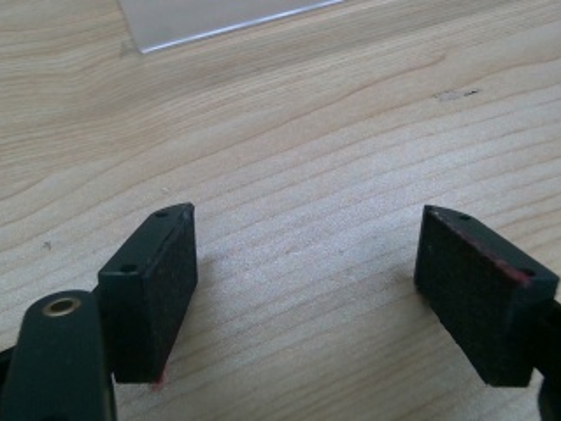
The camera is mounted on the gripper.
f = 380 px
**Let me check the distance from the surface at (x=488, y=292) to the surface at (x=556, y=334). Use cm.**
1.5 centimeters or so.

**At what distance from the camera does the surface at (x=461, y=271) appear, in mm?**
The camera is 96 millimeters from the surface at (x=461, y=271).

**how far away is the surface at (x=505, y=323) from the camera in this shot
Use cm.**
The surface at (x=505, y=323) sits about 8.1 centimeters away.

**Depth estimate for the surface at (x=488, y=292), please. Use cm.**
Somewhere near 8.7 centimeters.

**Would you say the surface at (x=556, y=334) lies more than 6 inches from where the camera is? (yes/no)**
No

